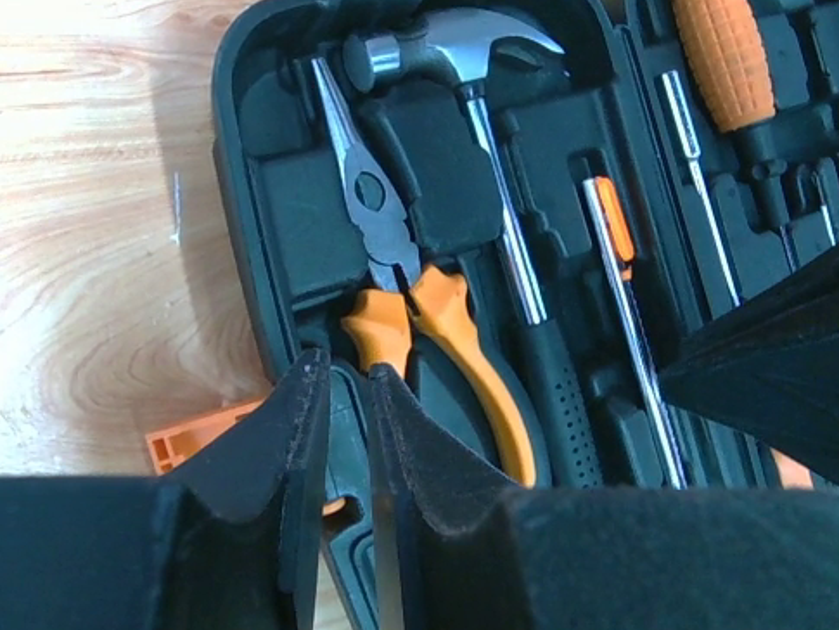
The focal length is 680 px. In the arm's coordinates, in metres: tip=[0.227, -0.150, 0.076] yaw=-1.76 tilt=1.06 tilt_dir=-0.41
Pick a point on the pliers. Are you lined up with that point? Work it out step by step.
Pliers: pixel (421, 295)
Spot straight below the gripper: (269, 374)
Offset right in the picture ≈ 0.038 m
Offset up in the picture ≈ 0.025 m
Picture right, in the arm's axes = (cos(yaw), sin(yaw)) = (cos(-1.76), sin(-1.76)) = (-0.188, -0.982)
Picture up, in the arm's axes = (-sin(yaw), cos(yaw)) = (0.982, -0.188)
Move = offset right × picture right + offset up × picture up = 0.038 × (-0.188, -0.982) + 0.025 × (0.982, -0.188) = (0.017, -0.042) m
New position = tip + move = (0.227, -0.150) + (0.017, -0.042) = (0.244, -0.192) m
Distance to move = √(0.017² + (-0.042)²) = 0.045 m
Lined up (within 0.02 m)? 0.045 ≥ 0.02, so no
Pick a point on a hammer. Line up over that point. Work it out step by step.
Hammer: pixel (448, 44)
Spot straight below the gripper: (269, 374)
Offset right in the picture ≈ 0.046 m
Offset up in the picture ≈ 0.106 m
Picture right, in the arm's axes = (cos(yaw), sin(yaw)) = (cos(-1.76), sin(-1.76)) = (-0.188, -0.982)
Picture up, in the arm's axes = (-sin(yaw), cos(yaw)) = (0.982, -0.188)
Move = offset right × picture right + offset up × picture up = 0.046 × (-0.188, -0.982) + 0.106 × (0.982, -0.188) = (0.095, -0.065) m
New position = tip + move = (0.227, -0.150) + (0.095, -0.065) = (0.322, -0.215) m
Distance to move = √(0.095² + (-0.065)²) = 0.115 m
Lined up before the move (within 0.02 m)? 0.115 ≥ 0.02, so no
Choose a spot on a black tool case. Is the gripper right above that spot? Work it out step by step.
Black tool case: pixel (578, 116)
Spot straight below the gripper: (269, 374)
Offset right in the picture ≈ 0.096 m
Offset up in the picture ≈ 0.090 m
Picture right, in the arm's axes = (cos(yaw), sin(yaw)) = (cos(-1.76), sin(-1.76)) = (-0.188, -0.982)
Picture up, in the arm's axes = (-sin(yaw), cos(yaw)) = (0.982, -0.188)
Move = offset right × picture right + offset up × picture up = 0.096 × (-0.188, -0.982) + 0.090 × (0.982, -0.188) = (0.070, -0.111) m
New position = tip + move = (0.227, -0.150) + (0.070, -0.111) = (0.297, -0.261) m
Distance to move = √(0.070² + (-0.111)²) = 0.131 m
Lined up (within 0.02 m)? 0.131 ≥ 0.02, so no
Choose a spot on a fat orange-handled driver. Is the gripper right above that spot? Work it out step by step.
Fat orange-handled driver: pixel (722, 40)
Spot straight below the gripper: (269, 374)
Offset right in the picture ≈ 0.164 m
Offset up in the picture ≈ 0.132 m
Picture right, in the arm's axes = (cos(yaw), sin(yaw)) = (cos(-1.76), sin(-1.76)) = (-0.188, -0.982)
Picture up, in the arm's axes = (-sin(yaw), cos(yaw)) = (0.982, -0.188)
Move = offset right × picture right + offset up × picture up = 0.164 × (-0.188, -0.982) + 0.132 × (0.982, -0.188) = (0.099, -0.186) m
New position = tip + move = (0.227, -0.150) + (0.099, -0.186) = (0.326, -0.336) m
Distance to move = √(0.099² + (-0.186)²) = 0.211 m
Lined up (within 0.02 m)? 0.211 ≥ 0.02, so no
